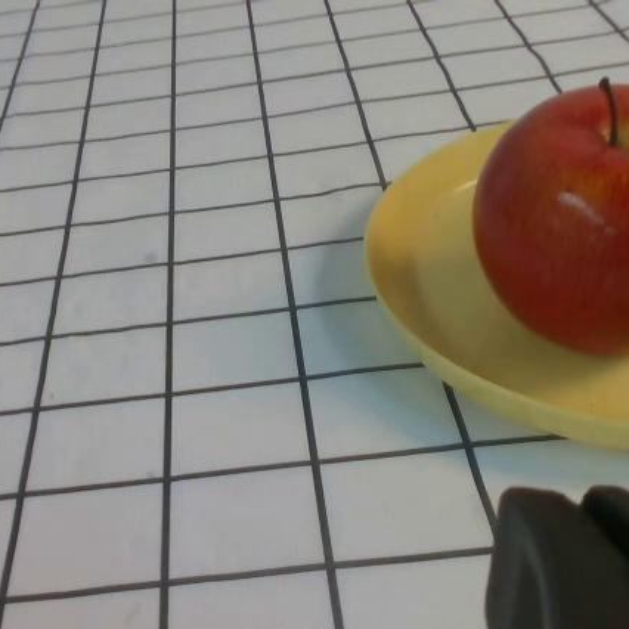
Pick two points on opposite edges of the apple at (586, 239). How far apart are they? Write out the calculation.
Physical size ≈ 8.1 cm
Edge pixels: (586, 87), (586, 352)
Size in the image = 352 - 87 = 265 px
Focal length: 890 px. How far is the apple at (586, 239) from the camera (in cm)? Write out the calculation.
Distance = focal length * physical size / size in the image = 890 * 8.1 / 265 = 27.2 cm
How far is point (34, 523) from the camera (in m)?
0.290
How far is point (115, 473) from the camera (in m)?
0.301
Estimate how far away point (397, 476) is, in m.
0.282
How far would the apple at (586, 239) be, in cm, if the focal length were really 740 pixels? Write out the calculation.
Distance = focal length * physical size / size in the image = 740 * 8.1 / 265 = 22.6 cm
